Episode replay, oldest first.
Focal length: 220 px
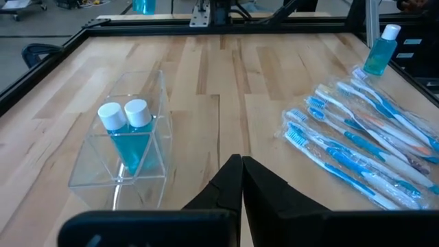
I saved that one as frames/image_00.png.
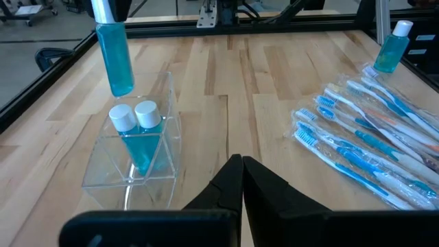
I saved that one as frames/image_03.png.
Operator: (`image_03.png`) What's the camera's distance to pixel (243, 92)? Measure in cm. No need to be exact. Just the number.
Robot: 41
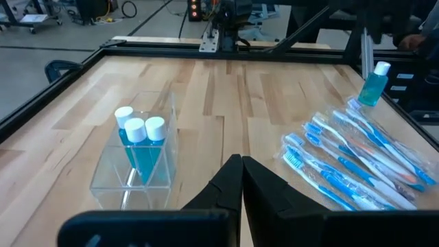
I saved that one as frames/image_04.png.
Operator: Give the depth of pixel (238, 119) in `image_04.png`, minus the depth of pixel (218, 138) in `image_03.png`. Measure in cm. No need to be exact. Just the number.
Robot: 10
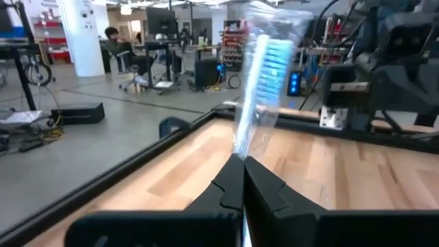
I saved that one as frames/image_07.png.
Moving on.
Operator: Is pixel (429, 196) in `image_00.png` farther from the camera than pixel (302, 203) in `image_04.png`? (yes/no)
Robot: Yes.
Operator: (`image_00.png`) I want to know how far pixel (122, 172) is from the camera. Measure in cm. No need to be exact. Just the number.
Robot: 28
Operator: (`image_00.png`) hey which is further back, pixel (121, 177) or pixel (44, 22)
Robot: pixel (44, 22)
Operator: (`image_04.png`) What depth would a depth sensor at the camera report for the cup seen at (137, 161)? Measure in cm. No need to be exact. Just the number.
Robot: 27
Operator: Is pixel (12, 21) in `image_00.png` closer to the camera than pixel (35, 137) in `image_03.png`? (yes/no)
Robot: No.
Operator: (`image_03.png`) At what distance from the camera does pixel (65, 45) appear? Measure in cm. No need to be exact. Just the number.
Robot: 276
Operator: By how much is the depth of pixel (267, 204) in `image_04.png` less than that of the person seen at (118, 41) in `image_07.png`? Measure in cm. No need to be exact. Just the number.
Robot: 437
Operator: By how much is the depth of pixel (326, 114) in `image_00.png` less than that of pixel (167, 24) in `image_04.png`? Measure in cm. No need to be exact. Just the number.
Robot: 356
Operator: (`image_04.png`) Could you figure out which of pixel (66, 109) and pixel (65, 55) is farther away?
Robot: pixel (65, 55)
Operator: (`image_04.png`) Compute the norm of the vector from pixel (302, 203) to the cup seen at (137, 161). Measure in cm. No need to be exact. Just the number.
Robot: 25
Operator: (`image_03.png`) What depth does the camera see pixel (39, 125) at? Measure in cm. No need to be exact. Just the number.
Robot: 36
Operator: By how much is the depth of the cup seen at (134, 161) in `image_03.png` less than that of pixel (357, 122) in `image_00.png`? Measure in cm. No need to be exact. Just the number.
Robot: 6
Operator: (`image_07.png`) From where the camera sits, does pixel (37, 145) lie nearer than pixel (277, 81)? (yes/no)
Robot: No.
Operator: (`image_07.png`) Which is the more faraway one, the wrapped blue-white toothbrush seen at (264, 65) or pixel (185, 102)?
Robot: pixel (185, 102)
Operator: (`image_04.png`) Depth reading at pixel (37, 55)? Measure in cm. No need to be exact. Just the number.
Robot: 273
